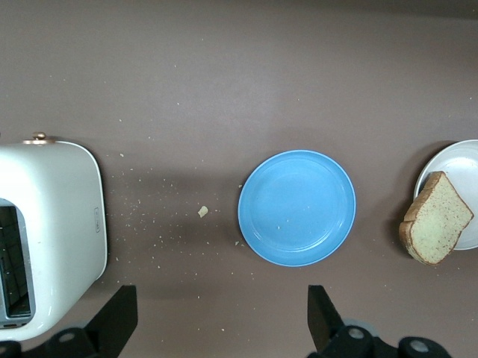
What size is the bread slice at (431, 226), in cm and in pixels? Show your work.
Actual size ≈ 13.9 cm
Edges: (413, 256), (455, 189)
Size in the image = √((455 − 413)² + (256 − 189)²) = 79 px
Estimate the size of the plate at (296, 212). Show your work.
Actual size ≈ 19.7 cm
Edges: (238, 208), (355, 208)
Size in the image = 355 − 238 = 117 px
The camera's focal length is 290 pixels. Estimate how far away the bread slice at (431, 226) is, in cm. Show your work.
Depth = focal length × actual size / size in the image = 290 × 13.9 / 79 = 51.0 cm
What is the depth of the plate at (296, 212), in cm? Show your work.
Depth = focal length × actual size / size in the image = 290 × 19.7 / 117 = 48.8 cm
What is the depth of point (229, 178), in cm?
48.1
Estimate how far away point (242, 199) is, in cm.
47.0
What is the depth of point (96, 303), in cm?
49.4
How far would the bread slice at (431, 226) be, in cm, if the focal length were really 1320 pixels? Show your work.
Depth = focal length × actual size / size in the image = 1320 × 13.9 / 79 = 232.3 cm
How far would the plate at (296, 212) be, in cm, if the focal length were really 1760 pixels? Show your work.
Depth = focal length × actual size / size in the image = 1760 × 19.7 / 117 = 296.3 cm
